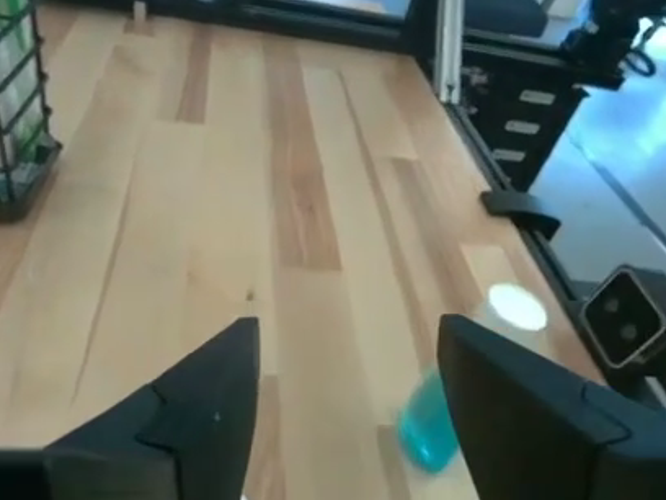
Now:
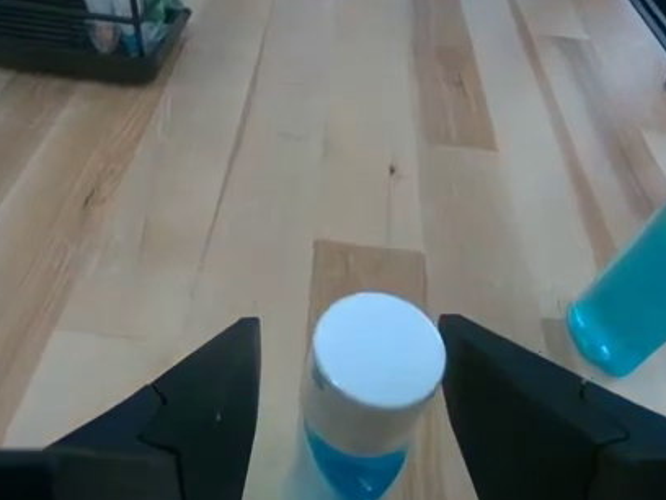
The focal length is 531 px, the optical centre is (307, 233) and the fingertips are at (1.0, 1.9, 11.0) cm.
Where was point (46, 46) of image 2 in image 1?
out of view
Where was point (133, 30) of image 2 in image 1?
[3, 176]
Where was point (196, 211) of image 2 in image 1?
[67, 354]
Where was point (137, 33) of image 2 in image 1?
[8, 179]
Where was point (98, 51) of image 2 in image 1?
out of view
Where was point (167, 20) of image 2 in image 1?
[38, 160]
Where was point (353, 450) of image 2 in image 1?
out of view
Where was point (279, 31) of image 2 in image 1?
[149, 161]
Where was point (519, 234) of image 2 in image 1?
[359, 349]
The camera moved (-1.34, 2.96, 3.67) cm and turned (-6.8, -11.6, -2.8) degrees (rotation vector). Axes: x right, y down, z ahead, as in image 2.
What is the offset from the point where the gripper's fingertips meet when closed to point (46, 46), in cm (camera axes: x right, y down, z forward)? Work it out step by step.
Match in image 1: out of view, so can't triangulate
Estimated depth ≈ 27.1 cm
Right of the camera ≈ -13.5 cm
Down from the camera ≈ -9.7 cm
From the fingertips = (right, down, depth) - fingertips = (-13.5, -9.7, 27.1) - (1.0, 1.9, 11.0) = (-14.5, -11.6, 16.1) cm
Would the fingertips close on that exact spot? no
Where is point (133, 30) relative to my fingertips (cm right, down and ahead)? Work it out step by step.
Match in image 1: (3, 176)
Lens distortion: small
Corrected for the turn = (3, 176) rotated by (6.8, 11.6, 2.8) degrees = (132, 107)
Parallax in y = 107 - 30 = 77 px
Pixels from centre = 107 - 233 = -126 px
Depth = (focal length · move down - pixels from centre · move ahead) / parallax = (531 · 2.96 - (-126) · 3.67) / 77 = (1571.76 - (-462.42)) / 77 = 2034.18 / 77 = 26.4 cm
Right of the camera = (x - centre x) · depth / focal length = (133 - 307) · 26.4 / 531 = -8.7 cm
Down from the camera = (y - centre y) · depth / focal length = (30 - 233) · 26.4 / 531 = -10.1 cm
From the fingertips = (right, down, depth) - fingertips = (-8.7, -10.1, 26.4) - (1.0, 1.9, 11.0) = (-9.7, -12.0, 15.4) cm
Would the fingertips close on that exact spot? no
